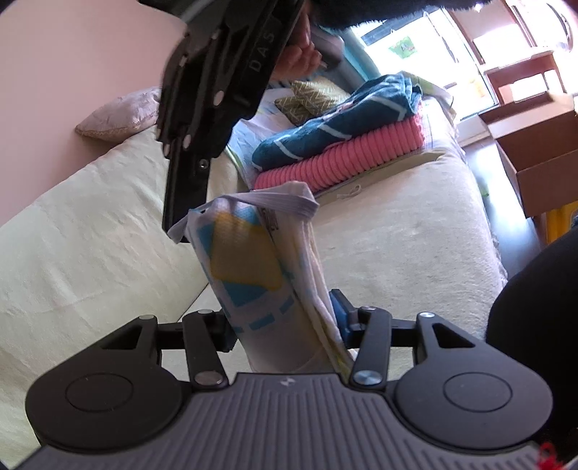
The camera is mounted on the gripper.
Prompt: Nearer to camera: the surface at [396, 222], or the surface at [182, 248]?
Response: surface at [396, 222]

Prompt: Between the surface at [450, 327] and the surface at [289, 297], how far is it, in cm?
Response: 7.0

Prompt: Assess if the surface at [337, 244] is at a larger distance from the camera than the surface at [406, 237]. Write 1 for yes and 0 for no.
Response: 1

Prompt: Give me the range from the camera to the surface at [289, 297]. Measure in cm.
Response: 9.9

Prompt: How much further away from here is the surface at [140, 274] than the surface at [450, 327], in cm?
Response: 43.6

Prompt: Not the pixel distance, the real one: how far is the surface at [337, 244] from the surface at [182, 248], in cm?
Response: 41.8

